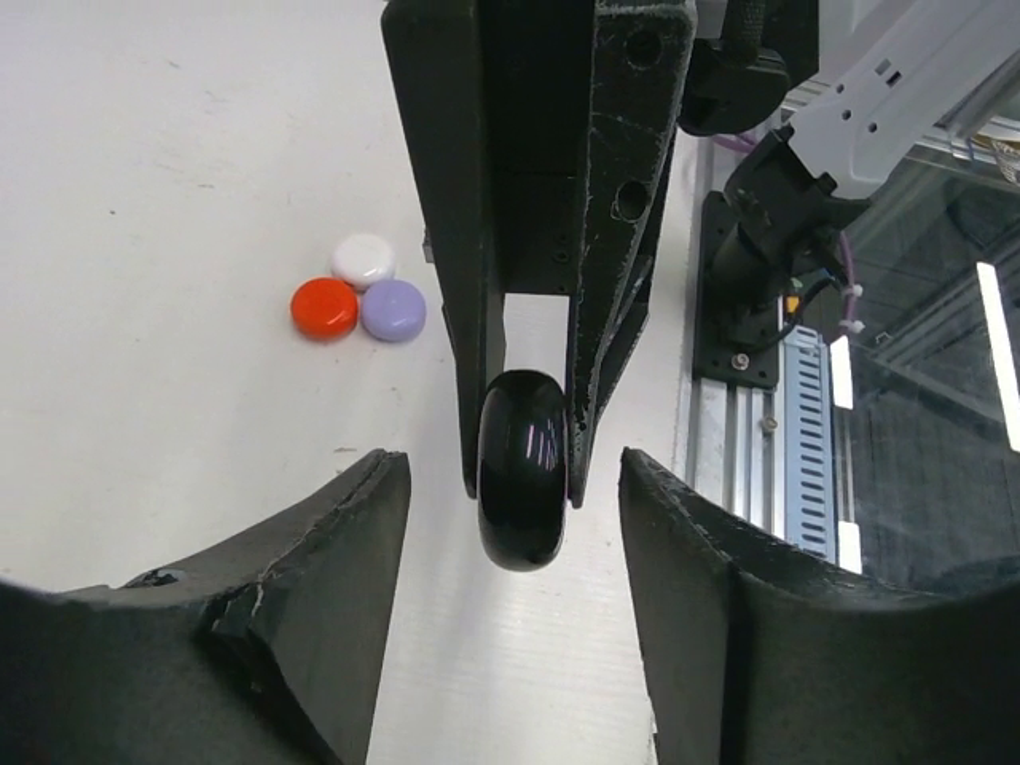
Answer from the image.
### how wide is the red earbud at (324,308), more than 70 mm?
no

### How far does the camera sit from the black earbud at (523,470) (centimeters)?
13.8

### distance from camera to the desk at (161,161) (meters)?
0.518

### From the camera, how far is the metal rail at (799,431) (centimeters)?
49.1

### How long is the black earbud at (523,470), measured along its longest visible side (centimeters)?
4.8

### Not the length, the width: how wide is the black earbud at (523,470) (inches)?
0.8

